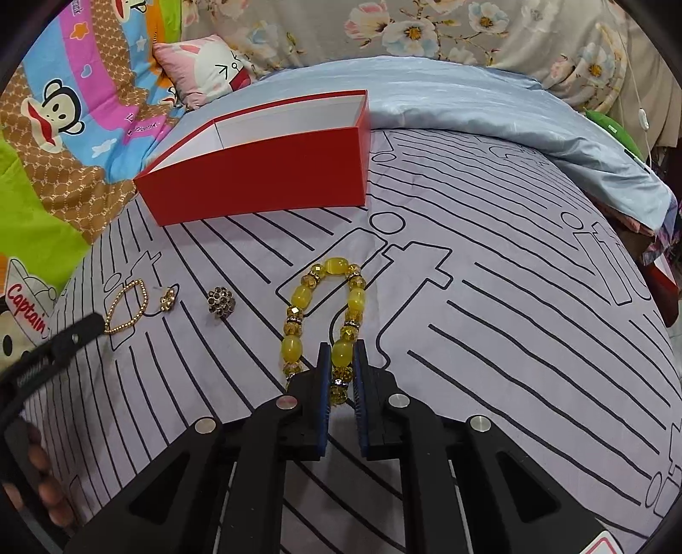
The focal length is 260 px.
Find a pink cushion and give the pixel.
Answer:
(205, 68)

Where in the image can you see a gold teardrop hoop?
[124, 327]

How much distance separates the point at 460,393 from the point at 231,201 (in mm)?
220

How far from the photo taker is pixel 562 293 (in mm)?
126

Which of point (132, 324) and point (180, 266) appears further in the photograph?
point (180, 266)

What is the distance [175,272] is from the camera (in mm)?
182

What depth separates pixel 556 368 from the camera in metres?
0.101

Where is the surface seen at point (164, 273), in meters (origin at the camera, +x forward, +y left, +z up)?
(0.184, 0.149, 0.011)

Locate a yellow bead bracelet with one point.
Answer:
(303,294)

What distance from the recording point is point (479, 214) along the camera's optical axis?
181 mm

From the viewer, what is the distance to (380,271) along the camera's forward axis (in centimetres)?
15.7

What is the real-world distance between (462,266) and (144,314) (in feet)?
0.744

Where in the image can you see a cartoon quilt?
(64, 128)

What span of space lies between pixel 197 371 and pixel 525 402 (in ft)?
0.570

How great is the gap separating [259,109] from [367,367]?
0.355 m

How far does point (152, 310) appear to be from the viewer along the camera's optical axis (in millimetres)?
161

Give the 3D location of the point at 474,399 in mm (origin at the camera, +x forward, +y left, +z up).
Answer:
(103, -61, -52)

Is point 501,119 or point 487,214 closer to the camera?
point 487,214

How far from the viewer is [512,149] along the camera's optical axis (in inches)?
10.38

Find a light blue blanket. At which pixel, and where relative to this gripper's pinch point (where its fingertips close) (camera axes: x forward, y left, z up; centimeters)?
(469,98), offset (22.0, -23.0, 37.9)

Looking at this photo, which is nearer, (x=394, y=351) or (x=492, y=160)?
(x=394, y=351)

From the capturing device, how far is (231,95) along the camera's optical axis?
65.6 centimetres

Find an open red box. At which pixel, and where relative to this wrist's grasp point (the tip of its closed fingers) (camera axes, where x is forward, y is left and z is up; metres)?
(264, 179), offset (0.058, 0.061, 0.119)
